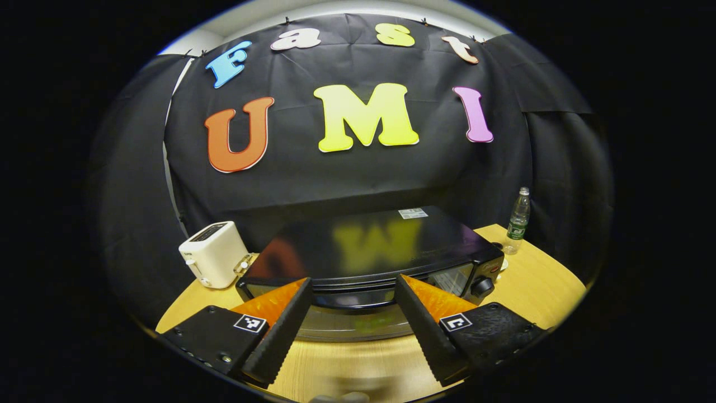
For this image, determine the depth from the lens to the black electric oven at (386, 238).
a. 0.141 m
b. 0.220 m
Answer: b.
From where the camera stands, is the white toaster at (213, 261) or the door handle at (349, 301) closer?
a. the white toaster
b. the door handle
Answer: b.
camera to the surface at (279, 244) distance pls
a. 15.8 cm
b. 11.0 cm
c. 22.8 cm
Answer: c.
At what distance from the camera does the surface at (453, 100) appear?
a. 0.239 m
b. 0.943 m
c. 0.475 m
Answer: c.
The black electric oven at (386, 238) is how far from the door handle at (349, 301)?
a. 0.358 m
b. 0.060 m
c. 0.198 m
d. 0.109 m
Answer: d.
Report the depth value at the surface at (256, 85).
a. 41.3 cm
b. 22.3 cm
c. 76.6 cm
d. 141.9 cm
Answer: a.
